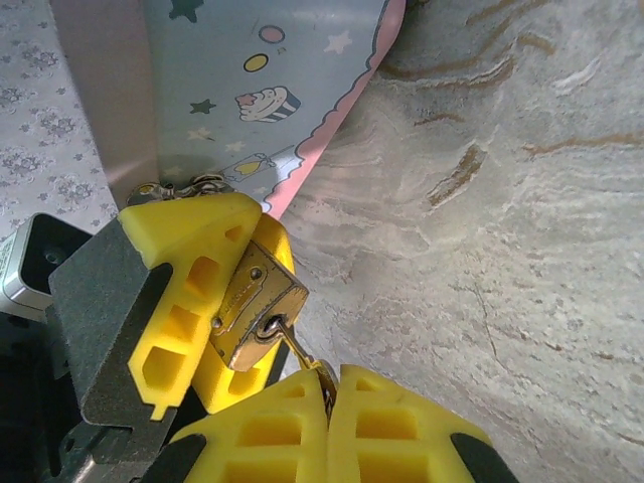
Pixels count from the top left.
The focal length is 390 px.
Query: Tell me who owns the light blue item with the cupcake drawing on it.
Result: I can't tell who owns it from the photo.
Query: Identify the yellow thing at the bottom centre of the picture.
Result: It is a pair of yellow gripper fingers with hollow openings in them.
Query: depth of the small brass padlock at (x=251, y=302)
I need it in centimetres. Roughly is fine.
Result: approx. 11 centimeters
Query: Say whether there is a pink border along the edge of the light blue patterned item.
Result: Yes, there is.
